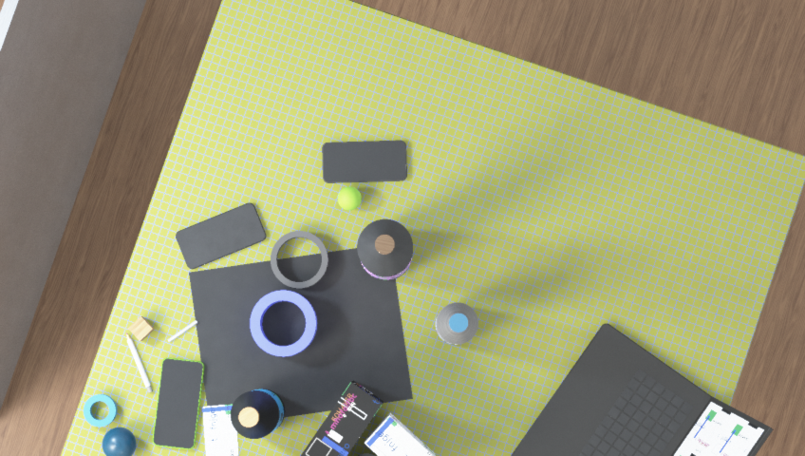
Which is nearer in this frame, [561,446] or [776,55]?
[561,446]

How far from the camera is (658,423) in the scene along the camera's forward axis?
331.7cm

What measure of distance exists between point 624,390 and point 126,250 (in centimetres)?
126.6

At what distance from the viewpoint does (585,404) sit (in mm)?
3319

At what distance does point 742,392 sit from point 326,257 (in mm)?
1186

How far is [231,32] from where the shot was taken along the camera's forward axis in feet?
11.056

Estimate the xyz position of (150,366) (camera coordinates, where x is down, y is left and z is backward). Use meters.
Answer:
(0.232, 0.423, -3.335)

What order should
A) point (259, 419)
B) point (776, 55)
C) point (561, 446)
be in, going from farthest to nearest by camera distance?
point (776, 55) > point (561, 446) > point (259, 419)

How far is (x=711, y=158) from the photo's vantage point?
335.7 centimetres

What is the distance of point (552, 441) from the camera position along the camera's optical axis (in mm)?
3315

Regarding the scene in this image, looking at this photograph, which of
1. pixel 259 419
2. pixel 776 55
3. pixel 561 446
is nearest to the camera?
pixel 259 419

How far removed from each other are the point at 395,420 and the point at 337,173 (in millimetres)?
441

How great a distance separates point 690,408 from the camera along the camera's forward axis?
3317 mm

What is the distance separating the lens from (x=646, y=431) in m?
3.315

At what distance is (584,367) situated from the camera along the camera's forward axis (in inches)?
130.81

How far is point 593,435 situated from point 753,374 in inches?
35.48

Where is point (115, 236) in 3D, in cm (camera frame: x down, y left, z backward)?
(1.7, 59.7, -413.5)

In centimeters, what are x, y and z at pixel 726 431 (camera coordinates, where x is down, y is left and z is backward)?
(33.0, -52.5, -322.1)

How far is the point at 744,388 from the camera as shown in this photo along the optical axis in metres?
4.115

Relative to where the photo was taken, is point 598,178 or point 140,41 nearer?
point 598,178

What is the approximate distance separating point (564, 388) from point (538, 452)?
4.55 inches

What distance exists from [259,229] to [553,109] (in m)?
0.536
